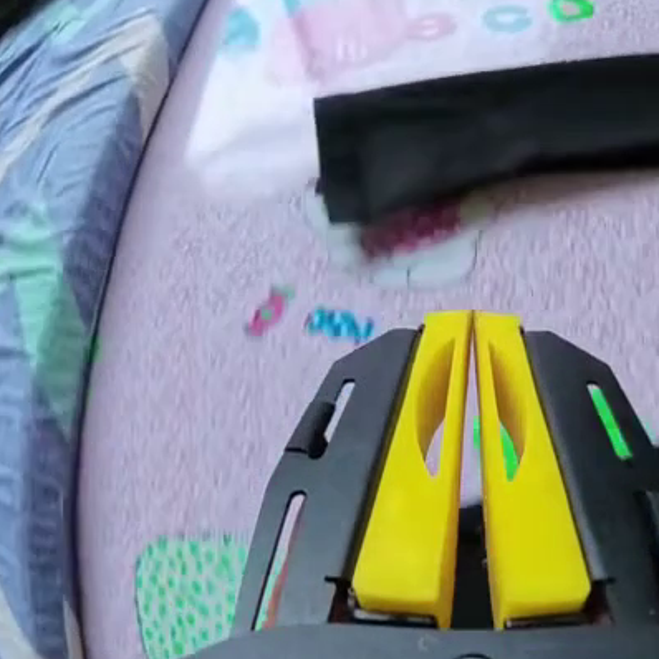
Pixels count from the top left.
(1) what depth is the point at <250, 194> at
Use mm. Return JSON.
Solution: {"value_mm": 438}
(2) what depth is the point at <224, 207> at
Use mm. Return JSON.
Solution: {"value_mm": 447}
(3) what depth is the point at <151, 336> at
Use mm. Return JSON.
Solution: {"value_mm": 434}
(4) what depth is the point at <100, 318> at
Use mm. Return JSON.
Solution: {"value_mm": 473}
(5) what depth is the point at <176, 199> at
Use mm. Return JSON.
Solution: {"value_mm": 480}
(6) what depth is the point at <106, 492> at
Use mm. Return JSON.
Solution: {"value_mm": 407}
